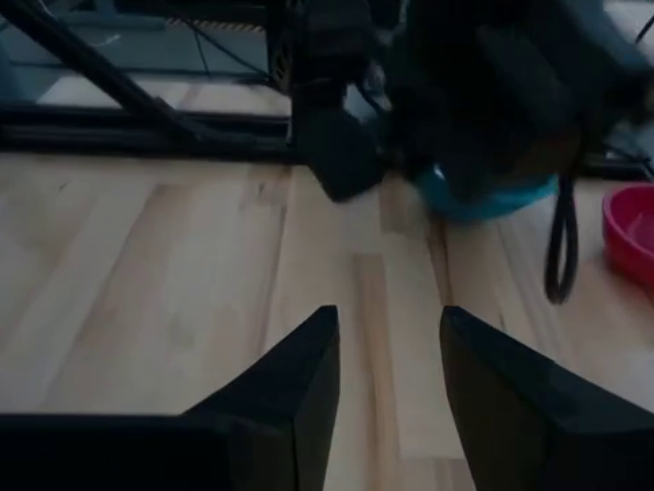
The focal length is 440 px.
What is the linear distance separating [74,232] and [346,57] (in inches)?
11.41

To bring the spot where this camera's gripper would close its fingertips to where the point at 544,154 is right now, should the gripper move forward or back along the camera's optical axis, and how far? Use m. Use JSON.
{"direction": "forward", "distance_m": 0.072}

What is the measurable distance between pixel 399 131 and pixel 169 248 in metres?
0.23

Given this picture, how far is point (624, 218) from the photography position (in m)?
0.41

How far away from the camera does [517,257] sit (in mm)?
398

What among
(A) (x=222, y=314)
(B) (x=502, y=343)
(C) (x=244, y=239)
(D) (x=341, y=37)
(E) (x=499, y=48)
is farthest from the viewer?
(C) (x=244, y=239)

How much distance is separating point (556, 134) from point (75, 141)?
0.49m

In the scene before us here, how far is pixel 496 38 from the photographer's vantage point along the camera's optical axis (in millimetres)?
181

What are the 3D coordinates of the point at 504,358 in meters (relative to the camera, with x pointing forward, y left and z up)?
(0.075, -0.031, -0.019)

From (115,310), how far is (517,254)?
0.34 metres

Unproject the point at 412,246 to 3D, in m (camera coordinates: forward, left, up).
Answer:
(0.405, -0.079, -0.001)

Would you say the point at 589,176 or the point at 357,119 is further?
the point at 589,176

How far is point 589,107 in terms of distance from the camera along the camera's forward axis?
0.526ft

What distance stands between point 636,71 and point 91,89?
61.6 centimetres

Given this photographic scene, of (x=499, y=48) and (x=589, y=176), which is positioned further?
(x=589, y=176)

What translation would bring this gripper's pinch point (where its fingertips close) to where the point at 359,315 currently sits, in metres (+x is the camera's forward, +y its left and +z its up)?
(0.239, -0.010, -0.036)

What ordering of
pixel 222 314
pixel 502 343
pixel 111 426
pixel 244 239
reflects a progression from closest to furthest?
pixel 111 426
pixel 502 343
pixel 222 314
pixel 244 239

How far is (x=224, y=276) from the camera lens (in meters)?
0.37

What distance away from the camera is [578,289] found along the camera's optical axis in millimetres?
373

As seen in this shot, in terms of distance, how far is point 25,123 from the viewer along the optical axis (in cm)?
51.2

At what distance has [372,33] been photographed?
0.29 m

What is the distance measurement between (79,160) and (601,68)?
0.49 m

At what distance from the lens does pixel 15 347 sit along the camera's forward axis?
1.056 feet

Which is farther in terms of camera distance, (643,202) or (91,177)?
(91,177)

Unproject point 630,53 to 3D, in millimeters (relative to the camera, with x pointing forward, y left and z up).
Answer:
(153, -108, 68)

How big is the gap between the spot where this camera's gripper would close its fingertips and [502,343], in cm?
3.2

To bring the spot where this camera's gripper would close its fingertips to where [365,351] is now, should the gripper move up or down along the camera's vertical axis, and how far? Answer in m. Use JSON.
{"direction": "down", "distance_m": 0.059}
